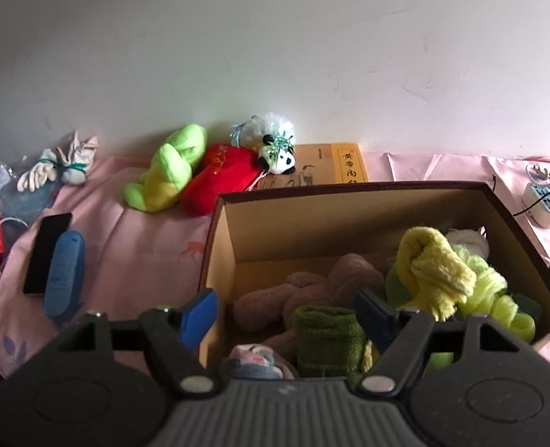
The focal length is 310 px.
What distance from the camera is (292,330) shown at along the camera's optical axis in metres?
0.276

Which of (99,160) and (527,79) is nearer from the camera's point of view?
(527,79)

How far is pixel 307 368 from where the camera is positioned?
236 millimetres

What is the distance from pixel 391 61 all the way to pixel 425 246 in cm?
39.0

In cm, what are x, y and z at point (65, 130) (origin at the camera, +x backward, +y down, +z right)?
(-57.3, -21.2, -49.0)

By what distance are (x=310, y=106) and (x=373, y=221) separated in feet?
0.920

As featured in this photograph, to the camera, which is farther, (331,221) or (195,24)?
(195,24)

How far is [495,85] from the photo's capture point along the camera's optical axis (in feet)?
1.465

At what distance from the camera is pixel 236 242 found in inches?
14.38

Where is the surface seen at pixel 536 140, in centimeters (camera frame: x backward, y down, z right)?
(-50.3, -19.2, 60.2)

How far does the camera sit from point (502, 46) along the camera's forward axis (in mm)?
389

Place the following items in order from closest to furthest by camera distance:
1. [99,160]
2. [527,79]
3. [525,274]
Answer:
[525,274]
[527,79]
[99,160]

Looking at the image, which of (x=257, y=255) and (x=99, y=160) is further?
(x=99, y=160)

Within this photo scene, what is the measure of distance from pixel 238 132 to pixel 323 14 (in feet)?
0.817

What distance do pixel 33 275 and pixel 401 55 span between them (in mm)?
723

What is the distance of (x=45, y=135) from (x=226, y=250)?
61.7 cm

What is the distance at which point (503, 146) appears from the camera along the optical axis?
20.93 inches

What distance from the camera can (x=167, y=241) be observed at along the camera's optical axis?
0.444m

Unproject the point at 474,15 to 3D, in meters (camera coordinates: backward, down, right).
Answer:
(-0.366, -0.367, 0.348)

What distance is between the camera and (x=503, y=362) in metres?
0.056

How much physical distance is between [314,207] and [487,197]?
0.214 m

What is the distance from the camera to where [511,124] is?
49.3 centimetres

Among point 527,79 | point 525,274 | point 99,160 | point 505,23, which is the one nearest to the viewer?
point 525,274
